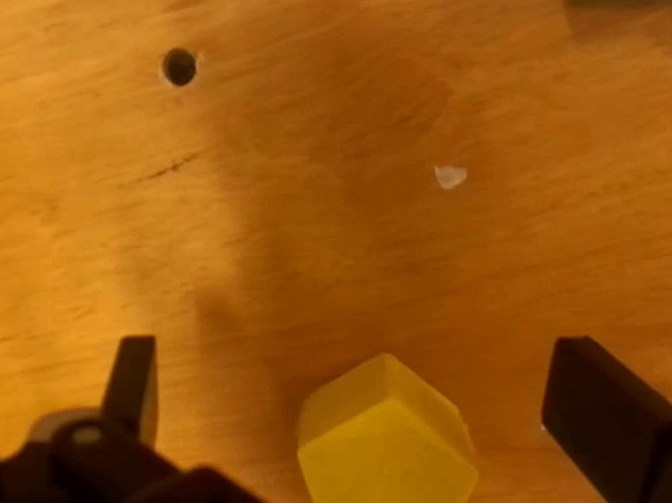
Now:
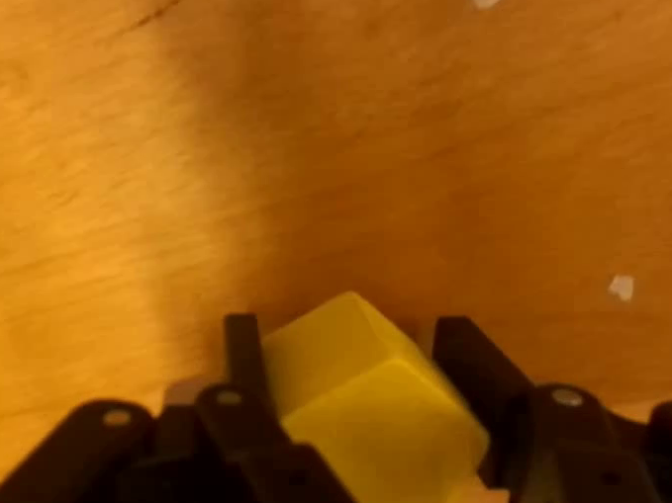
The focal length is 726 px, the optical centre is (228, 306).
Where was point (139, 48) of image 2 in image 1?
[154, 194]
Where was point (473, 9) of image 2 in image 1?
[437, 189]
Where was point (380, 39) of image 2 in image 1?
[359, 206]
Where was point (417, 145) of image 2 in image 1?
[385, 295]
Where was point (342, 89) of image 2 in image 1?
[325, 243]
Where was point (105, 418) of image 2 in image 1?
on the gripper
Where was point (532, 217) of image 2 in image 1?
[480, 362]
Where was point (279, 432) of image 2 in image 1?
on the gripper
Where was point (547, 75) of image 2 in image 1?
[495, 248]
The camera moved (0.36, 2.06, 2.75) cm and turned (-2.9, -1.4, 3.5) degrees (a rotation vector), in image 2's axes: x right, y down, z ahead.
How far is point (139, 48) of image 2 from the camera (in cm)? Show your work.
Same point in image 1: (154, 194)
Lens distortion: small
Without the rotation = (154, 194) rotated by (2.9, 1.4, -3.5) degrees = (163, 161)
Parallax in y = 161 − 48 = 113 px
Pixels from centre = 161 − 306 = -145 px
Depth = (focal length × move down − pixels from centre × move ahead) ÷ parallax = (726 × 2.06 − (-145) × 2.75) ÷ 113 = (1495.56 − (-398.75)) ÷ 113 = 1894.31 ÷ 113 = 16.8 cm
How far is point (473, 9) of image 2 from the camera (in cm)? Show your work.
Same point in image 1: (437, 189)
Lens distortion: small
Without the rotation = (437, 189) rotated by (2.9, 1.4, -3.5) degrees = (450, 137)
Parallax in y = 137 − 9 = 128 px
Pixels from centre = 137 − 306 = -169 px
Depth = (focal length × move down − pixels from centre × move ahead) ÷ parallax = (726 × 2.06 − (-169) × 2.75) ÷ 128 = (1495.56 − (-464.75)) ÷ 128 = 1960.31 ÷ 128 = 15.3 cm
